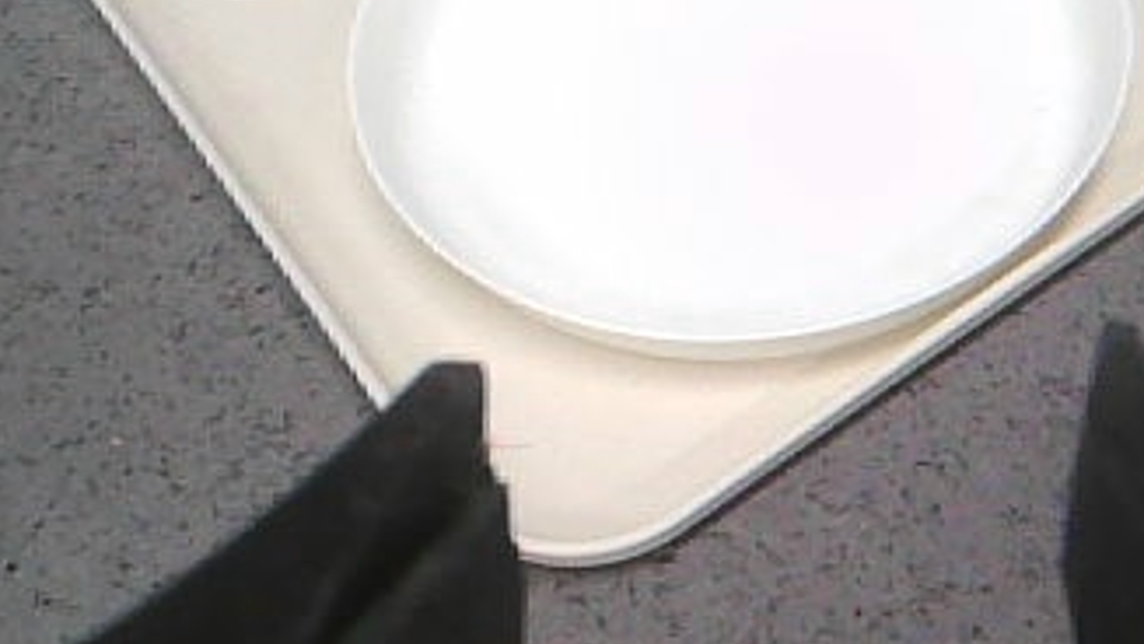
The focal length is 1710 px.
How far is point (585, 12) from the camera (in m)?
0.427
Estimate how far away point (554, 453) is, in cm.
34.8
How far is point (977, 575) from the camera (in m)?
0.327
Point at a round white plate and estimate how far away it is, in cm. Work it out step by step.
Position in the image: (746, 61)
Edges: (351, 68), (1128, 68)
Size in pixels = 1128 - 351 = 777 px
Physical size: about 17.9 cm
Depth = focal length * physical size / size in pixels = 1710 * 17.9 / 777 = 39.4 cm
